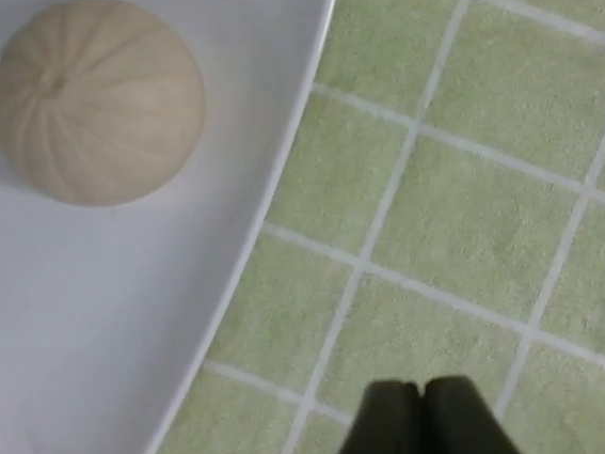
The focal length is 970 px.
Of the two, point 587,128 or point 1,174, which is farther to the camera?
point 1,174

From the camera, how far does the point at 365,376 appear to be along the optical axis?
0.260 m

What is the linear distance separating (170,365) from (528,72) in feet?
0.400

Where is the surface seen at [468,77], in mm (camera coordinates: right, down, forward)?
(44, -40, 255)

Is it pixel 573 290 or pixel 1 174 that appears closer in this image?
pixel 573 290

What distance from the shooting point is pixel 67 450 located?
0.268m

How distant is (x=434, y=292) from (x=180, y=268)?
68mm

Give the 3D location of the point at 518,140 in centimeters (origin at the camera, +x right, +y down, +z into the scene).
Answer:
(5.7, -2.3, 25.3)

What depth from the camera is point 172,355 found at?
257mm

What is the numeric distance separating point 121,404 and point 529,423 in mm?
108

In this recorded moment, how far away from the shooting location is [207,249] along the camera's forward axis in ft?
0.845

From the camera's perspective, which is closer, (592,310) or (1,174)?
(592,310)

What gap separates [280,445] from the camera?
264 millimetres

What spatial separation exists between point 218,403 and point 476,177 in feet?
0.304

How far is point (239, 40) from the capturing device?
26.0 centimetres

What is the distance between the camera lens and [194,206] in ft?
0.859

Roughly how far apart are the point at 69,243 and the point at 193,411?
2.24 inches

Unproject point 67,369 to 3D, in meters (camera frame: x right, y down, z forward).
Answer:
(-0.063, 0.038, 0.270)

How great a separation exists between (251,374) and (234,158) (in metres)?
0.059

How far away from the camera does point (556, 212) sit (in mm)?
251

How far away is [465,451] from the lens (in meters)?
0.094
